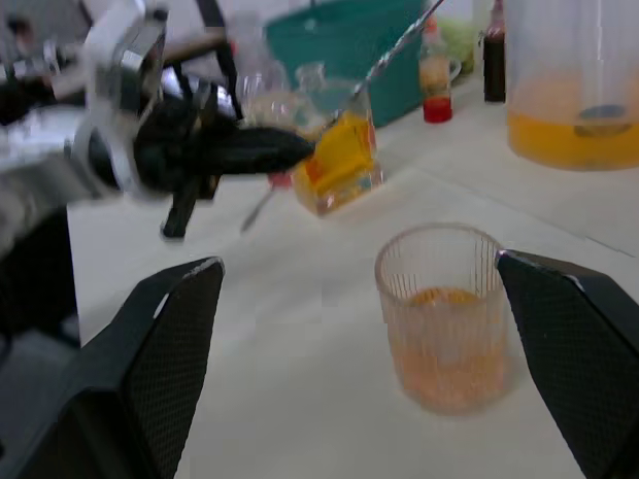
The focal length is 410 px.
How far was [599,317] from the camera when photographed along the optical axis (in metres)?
0.07

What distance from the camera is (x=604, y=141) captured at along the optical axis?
374 millimetres

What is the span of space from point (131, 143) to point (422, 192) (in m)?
0.29

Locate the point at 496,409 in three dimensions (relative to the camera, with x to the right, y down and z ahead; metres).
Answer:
(0.103, 0.099, 0.235)

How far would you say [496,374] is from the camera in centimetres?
22.8

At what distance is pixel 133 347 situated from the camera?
2.39 inches

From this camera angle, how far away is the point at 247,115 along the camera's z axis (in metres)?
0.46

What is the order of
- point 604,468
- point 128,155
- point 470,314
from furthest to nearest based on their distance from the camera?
point 128,155
point 470,314
point 604,468

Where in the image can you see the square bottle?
(340,164)

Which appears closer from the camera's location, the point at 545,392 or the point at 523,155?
the point at 545,392

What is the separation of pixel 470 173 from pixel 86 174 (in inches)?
14.30

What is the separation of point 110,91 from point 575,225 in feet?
1.17

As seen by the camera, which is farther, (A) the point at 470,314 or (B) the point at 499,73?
(B) the point at 499,73

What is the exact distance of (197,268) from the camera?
0.270ft

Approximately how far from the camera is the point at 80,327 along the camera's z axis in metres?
0.37

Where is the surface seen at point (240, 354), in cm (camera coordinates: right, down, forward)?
(-6.0, 8.8, 31.0)

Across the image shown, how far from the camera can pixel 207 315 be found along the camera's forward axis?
8.9cm

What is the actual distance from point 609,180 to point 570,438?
38.6 cm
